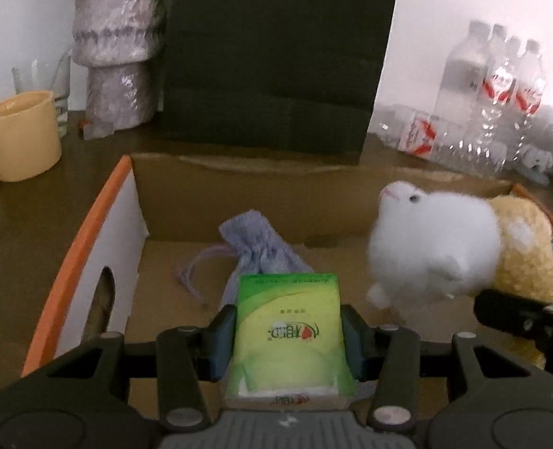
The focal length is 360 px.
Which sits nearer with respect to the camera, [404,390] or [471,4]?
[404,390]

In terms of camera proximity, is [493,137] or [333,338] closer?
[333,338]

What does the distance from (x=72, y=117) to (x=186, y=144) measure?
22.4 cm

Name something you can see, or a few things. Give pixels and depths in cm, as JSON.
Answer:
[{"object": "open cardboard box", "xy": [78, 249], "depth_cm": 14.6}, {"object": "lilac drawstring pouch", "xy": [260, 247], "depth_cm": 22.2}, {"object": "black paper bag", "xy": [282, 26], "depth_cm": 35.7}, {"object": "yellow mug", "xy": [19, 135], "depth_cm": 29.2}, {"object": "plush toy", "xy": [438, 249], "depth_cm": 14.0}, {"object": "green tissue pack", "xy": [289, 335], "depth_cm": 13.3}]

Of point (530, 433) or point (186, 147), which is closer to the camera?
point (530, 433)

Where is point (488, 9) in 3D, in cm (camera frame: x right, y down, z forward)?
(32.8, -34.0, 40.5)

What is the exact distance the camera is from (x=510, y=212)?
0.526 feet

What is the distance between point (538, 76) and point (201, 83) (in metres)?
0.51

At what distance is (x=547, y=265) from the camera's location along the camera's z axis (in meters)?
0.14

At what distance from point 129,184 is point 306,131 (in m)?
0.26

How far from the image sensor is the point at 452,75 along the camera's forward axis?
0.48m

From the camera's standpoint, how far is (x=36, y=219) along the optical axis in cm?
27.2

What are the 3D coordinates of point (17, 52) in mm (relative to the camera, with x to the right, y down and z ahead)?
(-474, -311, 458)

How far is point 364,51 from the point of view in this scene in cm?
36.5

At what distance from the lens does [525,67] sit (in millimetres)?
418

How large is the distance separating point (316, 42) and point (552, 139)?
437mm

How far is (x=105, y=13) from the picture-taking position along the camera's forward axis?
13.17 inches

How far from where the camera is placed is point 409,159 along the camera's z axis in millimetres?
461
